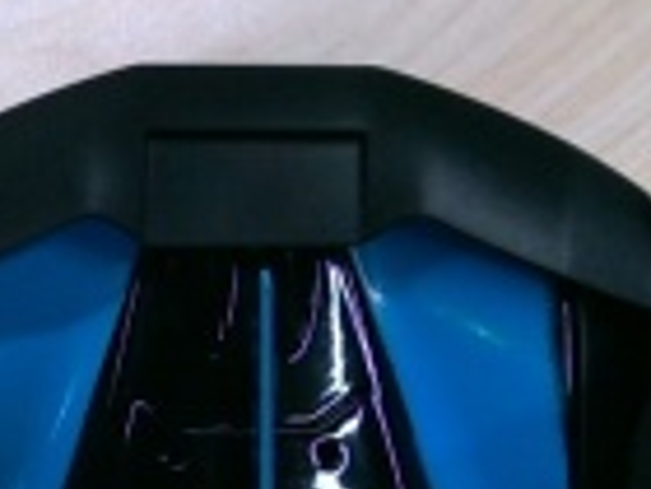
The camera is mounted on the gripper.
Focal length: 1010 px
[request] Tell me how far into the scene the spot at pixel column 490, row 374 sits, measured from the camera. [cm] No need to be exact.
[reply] The estimated depth of the spot at pixel column 490, row 374 from the camera is 8 centimeters.
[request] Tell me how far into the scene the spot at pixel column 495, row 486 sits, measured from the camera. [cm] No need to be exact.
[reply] The estimated depth of the spot at pixel column 495, row 486 from the camera is 8 centimeters.
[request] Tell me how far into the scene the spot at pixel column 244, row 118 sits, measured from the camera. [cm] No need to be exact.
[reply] The estimated depth of the spot at pixel column 244, row 118 from the camera is 7 centimeters.
